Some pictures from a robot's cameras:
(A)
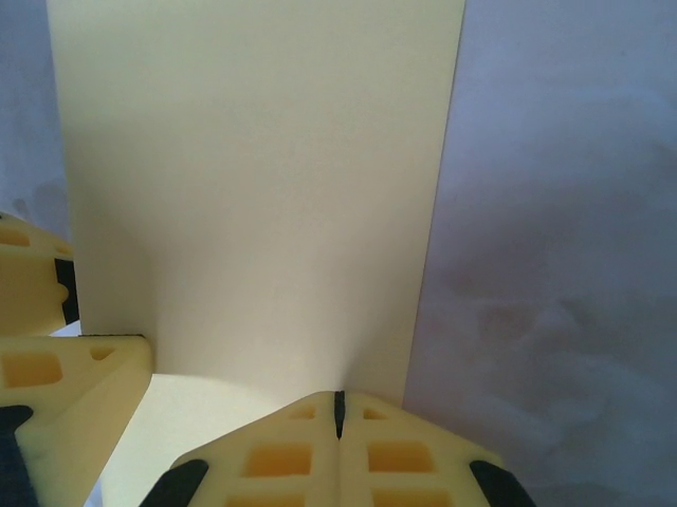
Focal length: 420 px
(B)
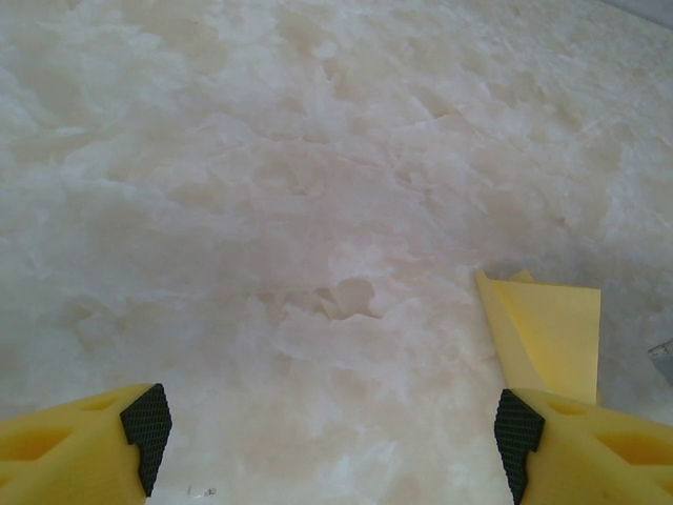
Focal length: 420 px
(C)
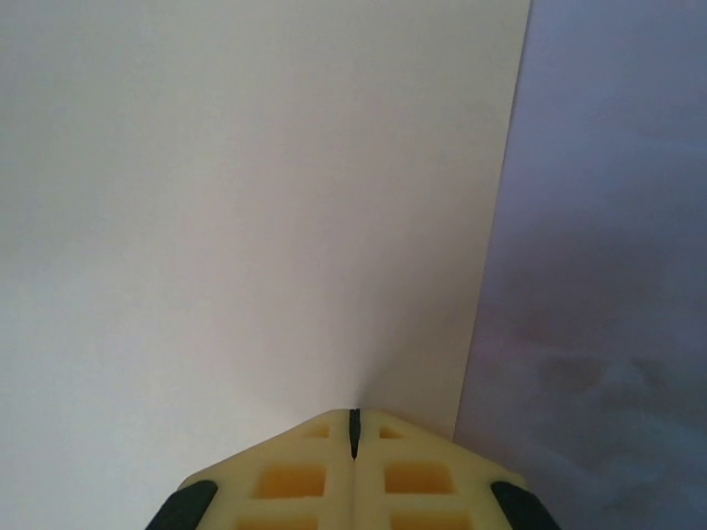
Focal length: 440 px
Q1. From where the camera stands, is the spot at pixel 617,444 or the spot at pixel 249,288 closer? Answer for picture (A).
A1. the spot at pixel 617,444

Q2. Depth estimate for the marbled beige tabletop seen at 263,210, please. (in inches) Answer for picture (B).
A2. about 10.3 inches

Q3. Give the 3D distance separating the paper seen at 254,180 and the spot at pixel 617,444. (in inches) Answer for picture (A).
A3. about 3.4 inches

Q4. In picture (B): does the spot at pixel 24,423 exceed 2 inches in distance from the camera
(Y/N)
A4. Y

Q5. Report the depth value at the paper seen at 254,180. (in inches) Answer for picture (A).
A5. about 3.7 inches

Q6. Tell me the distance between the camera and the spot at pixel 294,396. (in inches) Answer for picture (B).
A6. about 9.0 inches

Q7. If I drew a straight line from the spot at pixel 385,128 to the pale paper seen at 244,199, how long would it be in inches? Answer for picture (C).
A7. about 1.5 inches

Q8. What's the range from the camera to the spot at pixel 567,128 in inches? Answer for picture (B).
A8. about 16.1 inches

